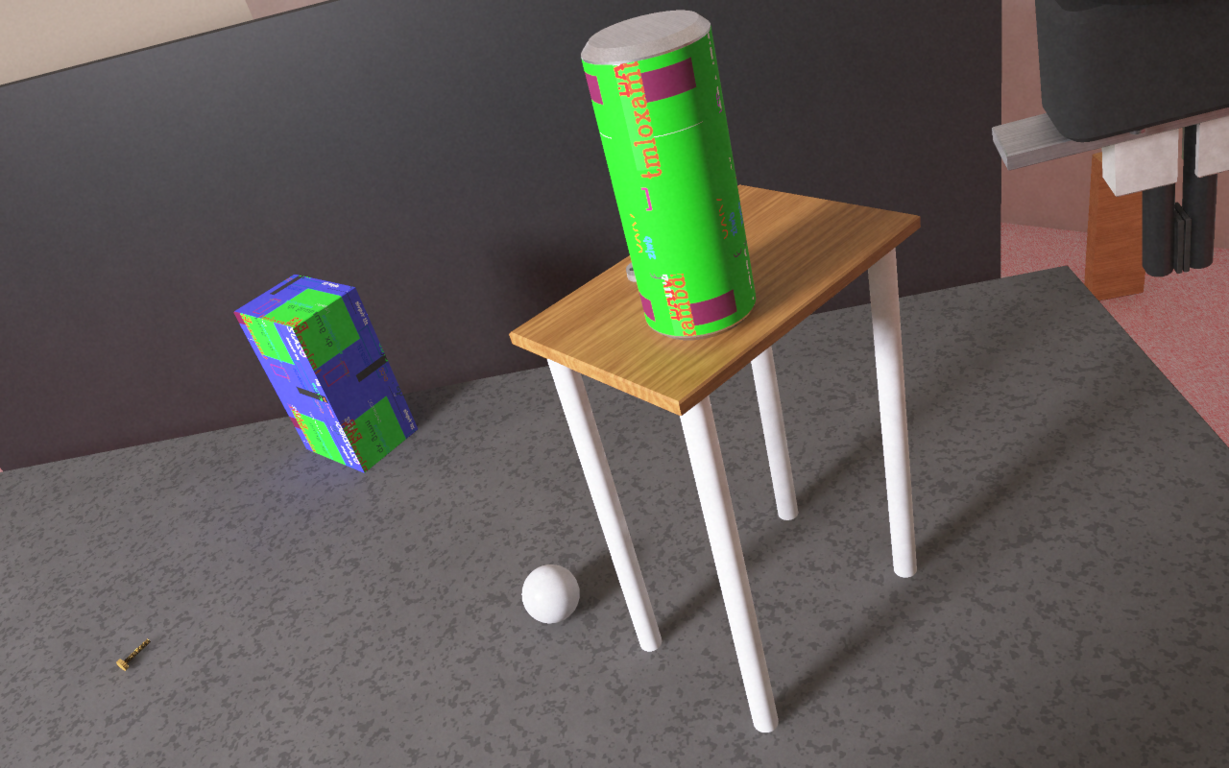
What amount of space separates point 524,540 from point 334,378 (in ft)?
0.75

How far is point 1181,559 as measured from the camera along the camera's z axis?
22.14 inches

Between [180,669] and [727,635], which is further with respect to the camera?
[180,669]

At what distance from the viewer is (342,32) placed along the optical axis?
0.95 meters

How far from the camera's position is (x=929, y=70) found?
964 mm

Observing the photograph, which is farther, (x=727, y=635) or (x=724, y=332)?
(x=727, y=635)

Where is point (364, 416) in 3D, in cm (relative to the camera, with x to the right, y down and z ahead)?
(-22.6, 2.9, 82.7)

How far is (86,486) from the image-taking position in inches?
36.89

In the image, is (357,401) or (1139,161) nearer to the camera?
(1139,161)

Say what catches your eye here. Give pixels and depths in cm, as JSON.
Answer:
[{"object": "bolt", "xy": [125, 662], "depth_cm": 69.5}, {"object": "box", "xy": [328, 370], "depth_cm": 78.9}]

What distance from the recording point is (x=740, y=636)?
0.48 metres

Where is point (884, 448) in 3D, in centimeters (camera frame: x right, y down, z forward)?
(16.1, 3.9, 54.6)

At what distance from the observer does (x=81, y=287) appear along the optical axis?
1117 mm

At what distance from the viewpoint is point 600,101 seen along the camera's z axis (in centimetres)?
36.5

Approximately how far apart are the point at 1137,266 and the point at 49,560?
7.608 ft

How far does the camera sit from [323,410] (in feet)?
2.67

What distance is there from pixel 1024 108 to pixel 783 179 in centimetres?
180.5

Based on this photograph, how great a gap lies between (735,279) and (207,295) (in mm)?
907
